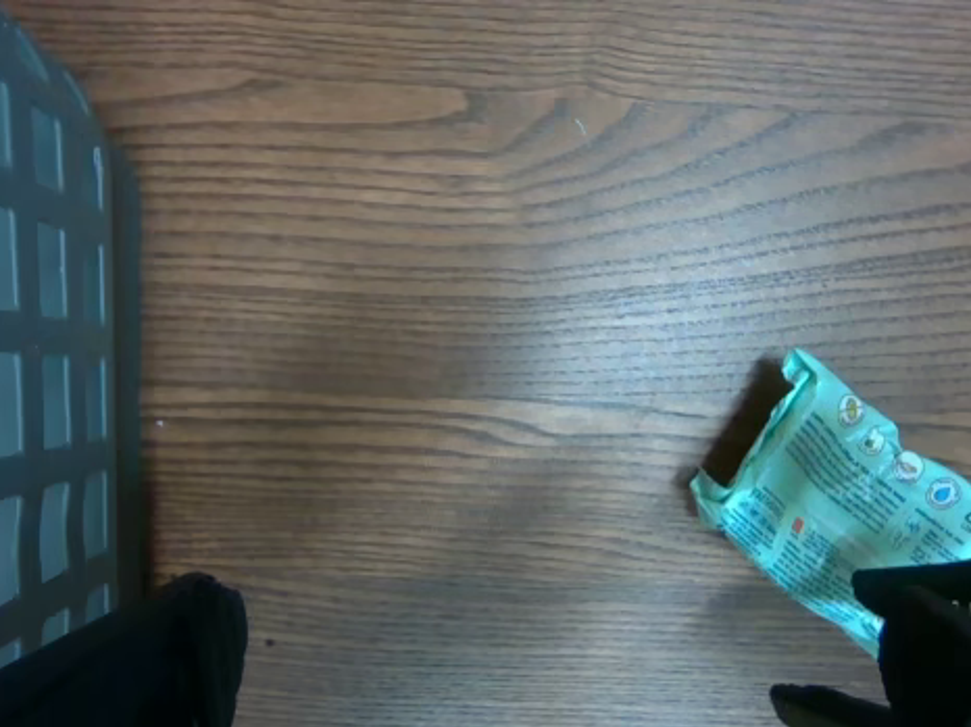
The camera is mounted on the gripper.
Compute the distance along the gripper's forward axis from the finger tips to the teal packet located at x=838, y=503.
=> 134 mm
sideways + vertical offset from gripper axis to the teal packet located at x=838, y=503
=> right 105 mm; down 80 mm
